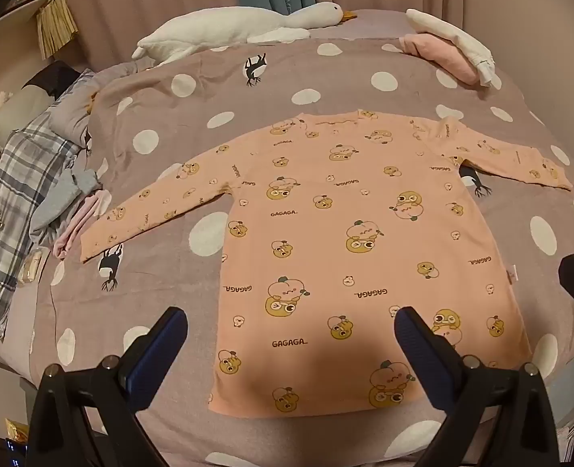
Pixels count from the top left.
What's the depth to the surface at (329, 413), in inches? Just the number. 6.6
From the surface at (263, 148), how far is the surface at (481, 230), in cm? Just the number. 33.6
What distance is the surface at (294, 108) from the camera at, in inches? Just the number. 17.6
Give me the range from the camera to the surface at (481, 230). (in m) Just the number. 0.229
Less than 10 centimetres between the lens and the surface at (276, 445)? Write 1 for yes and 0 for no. 0
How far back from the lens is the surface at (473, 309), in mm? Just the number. 191
